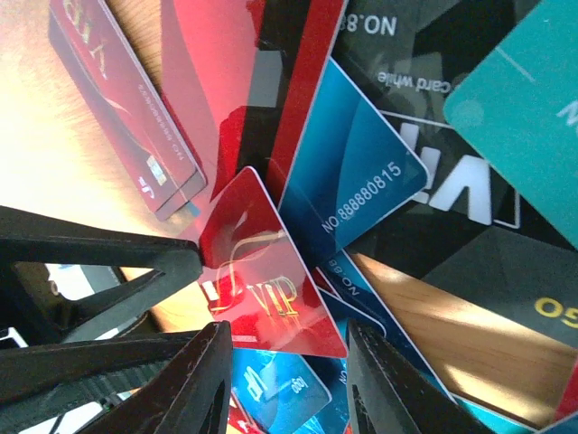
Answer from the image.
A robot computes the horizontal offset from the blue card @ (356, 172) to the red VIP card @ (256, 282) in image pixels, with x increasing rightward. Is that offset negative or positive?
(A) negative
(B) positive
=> (A) negative
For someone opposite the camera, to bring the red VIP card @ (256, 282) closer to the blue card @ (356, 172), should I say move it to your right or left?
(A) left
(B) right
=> (A) left
